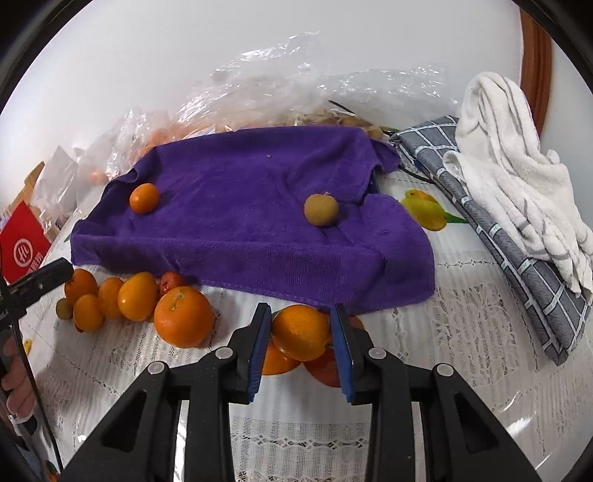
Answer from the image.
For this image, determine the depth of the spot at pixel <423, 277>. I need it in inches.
5.5 in
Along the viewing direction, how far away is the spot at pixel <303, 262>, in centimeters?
13.3 cm
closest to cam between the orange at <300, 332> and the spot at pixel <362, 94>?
the orange at <300, 332>
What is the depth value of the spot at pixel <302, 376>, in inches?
4.7 in
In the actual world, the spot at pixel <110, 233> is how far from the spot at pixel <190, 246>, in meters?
0.173 m
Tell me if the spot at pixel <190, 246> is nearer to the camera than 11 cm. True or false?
false
